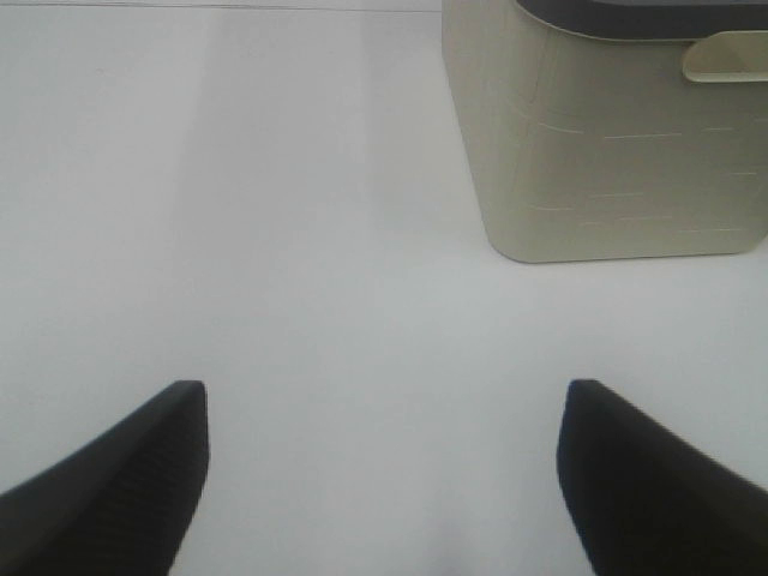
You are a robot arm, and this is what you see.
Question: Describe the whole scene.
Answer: A smooth white surface fills most of the view, with a beige bin-like container with a dark rim partly visible at the top right. Two dark gripper fingers reach in from the bottom corners, with nothing between them.

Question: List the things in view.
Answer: White surface, beige container with a dark rim, two dark gripper fingers

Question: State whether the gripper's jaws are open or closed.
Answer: Open

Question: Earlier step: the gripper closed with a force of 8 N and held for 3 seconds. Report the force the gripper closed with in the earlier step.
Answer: The gripper closed with a force of 8 N.

Question: Relative to the gripper, is the beige bin at <600, 144> on the left? Yes or no?
Answer: no

